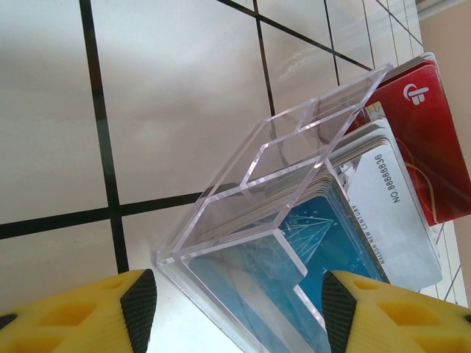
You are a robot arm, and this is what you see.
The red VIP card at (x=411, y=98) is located 4.2 in from the end effector's fingertips.
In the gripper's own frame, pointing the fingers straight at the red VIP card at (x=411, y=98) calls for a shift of 3.0 in right and 1.9 in up.
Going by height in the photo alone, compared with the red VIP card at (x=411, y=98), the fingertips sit lower.
